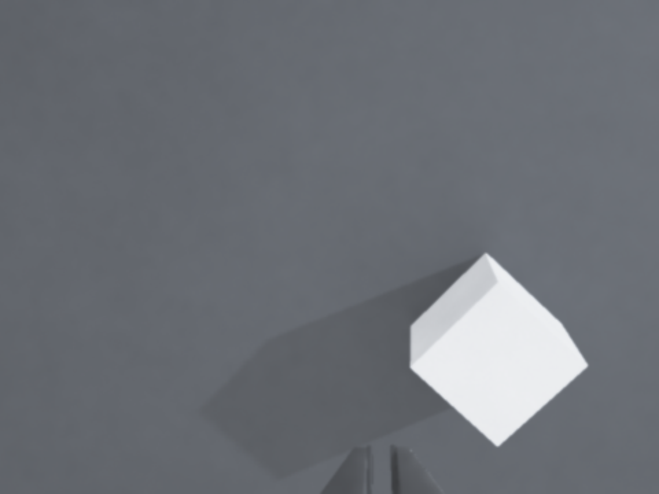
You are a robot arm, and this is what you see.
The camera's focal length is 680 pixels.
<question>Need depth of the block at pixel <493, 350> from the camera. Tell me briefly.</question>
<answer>It's about 19.0 cm away.</answer>
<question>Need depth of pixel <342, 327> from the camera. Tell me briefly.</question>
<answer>It's about 23.1 cm away.</answer>
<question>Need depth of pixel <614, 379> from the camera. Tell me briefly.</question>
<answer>It's about 22.4 cm away.</answer>
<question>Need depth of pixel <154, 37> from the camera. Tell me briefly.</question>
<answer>It's about 21.8 cm away.</answer>
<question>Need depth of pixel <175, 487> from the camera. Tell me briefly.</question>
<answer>It's about 25.3 cm away.</answer>
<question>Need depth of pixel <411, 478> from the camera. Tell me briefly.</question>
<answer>It's about 13.1 cm away.</answer>
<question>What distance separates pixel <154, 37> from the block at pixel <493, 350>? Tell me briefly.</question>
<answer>14.2 cm</answer>
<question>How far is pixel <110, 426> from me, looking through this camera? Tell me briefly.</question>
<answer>Maybe 25.0 cm.</answer>
